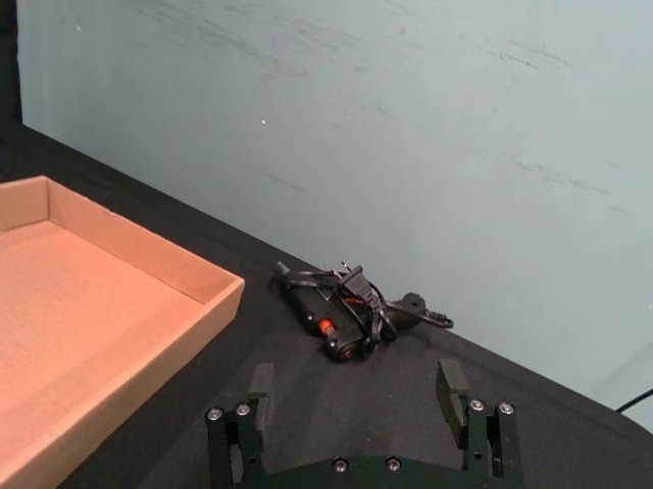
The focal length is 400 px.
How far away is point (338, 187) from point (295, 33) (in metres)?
0.258

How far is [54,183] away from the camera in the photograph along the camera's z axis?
335 mm

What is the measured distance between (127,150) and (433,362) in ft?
2.430

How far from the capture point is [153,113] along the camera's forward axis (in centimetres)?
76.5

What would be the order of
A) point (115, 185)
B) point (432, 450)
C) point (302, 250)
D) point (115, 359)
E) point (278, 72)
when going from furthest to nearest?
1. point (302, 250)
2. point (278, 72)
3. point (115, 185)
4. point (432, 450)
5. point (115, 359)

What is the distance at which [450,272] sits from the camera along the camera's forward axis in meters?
0.703

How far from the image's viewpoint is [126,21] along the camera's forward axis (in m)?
0.713

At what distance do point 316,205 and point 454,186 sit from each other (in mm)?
241

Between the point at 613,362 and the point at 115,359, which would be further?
the point at 613,362

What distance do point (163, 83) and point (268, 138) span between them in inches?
8.90

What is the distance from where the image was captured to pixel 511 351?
0.724m

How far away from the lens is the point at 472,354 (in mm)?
390

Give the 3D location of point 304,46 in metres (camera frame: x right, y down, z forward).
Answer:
(-0.034, -0.318, 0.637)

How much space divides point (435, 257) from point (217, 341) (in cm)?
48.8

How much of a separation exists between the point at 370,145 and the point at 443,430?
0.476 m

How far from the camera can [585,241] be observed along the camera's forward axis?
0.616 meters

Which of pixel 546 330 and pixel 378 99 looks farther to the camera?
pixel 546 330

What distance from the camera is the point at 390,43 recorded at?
0.599m

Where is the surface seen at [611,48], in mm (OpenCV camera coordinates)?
(374, -258, 521)

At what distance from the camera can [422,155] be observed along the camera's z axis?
0.643m

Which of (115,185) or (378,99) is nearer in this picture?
(115,185)

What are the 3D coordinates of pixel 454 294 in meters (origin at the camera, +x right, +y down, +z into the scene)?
(0.230, 0.089, 0.717)

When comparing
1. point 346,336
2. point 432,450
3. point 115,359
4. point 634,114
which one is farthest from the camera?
point 634,114
